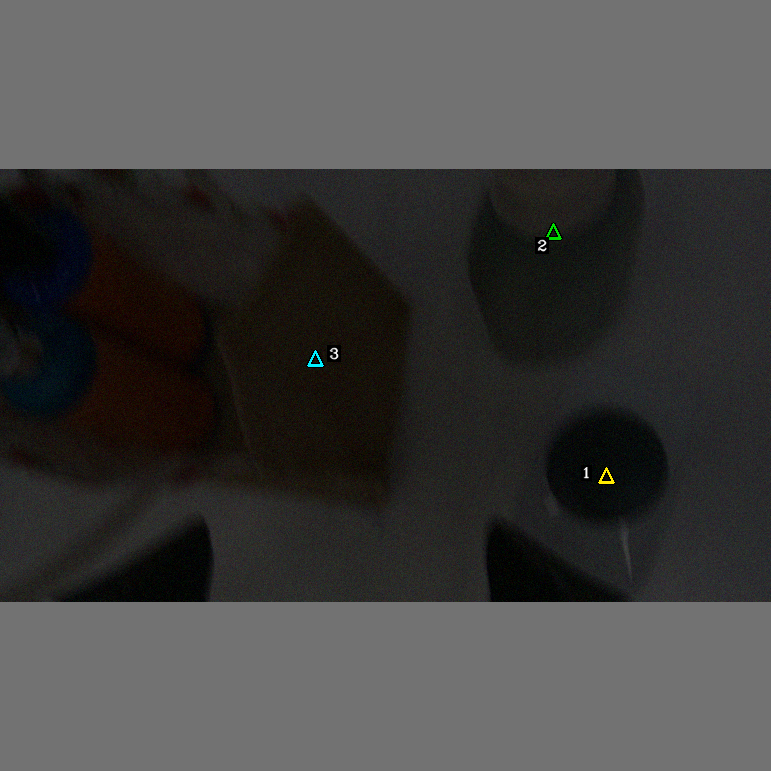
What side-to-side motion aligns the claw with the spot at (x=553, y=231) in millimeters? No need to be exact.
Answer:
Right 80 mm.
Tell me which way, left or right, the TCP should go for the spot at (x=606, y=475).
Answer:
Right.
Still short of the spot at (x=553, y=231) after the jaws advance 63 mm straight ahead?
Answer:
Yes.
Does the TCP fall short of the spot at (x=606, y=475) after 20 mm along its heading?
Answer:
Yes.
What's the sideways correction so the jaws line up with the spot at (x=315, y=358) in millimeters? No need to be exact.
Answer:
Left 19 mm.
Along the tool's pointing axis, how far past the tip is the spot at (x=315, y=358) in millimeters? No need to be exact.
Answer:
161 mm.
